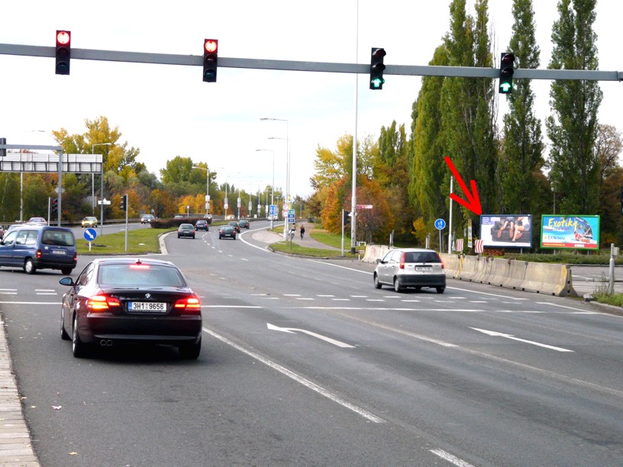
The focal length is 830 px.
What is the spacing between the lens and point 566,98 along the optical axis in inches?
2223

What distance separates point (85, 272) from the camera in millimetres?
12977

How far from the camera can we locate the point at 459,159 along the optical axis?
59.0m

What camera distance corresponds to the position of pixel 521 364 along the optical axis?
41.3 feet

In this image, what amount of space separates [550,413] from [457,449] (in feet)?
7.03

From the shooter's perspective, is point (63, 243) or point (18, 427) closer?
point (18, 427)

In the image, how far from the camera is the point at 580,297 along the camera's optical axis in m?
28.9

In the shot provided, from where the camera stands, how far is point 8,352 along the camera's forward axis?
12.0 m

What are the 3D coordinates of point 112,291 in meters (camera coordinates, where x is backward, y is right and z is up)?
(-11.33, -2.71, -0.80)

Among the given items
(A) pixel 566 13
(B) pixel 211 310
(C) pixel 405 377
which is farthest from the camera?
(A) pixel 566 13

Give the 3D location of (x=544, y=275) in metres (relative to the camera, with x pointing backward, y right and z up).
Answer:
(-30.75, 8.64, -1.57)

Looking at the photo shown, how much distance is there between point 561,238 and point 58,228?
32237mm

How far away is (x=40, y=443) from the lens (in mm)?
6996

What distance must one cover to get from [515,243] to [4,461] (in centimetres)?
4745

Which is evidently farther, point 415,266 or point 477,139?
point 477,139

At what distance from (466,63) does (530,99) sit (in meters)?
5.11

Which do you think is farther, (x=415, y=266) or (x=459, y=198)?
(x=459, y=198)

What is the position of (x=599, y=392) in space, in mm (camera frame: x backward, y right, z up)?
(-10266, 3563, -1968)

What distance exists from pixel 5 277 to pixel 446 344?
20914 millimetres

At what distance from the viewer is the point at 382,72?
19.9m

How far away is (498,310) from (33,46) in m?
13.7

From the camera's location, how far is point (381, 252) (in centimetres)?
5419

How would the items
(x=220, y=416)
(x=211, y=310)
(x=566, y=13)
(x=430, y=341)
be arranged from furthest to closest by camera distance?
(x=566, y=13), (x=211, y=310), (x=430, y=341), (x=220, y=416)
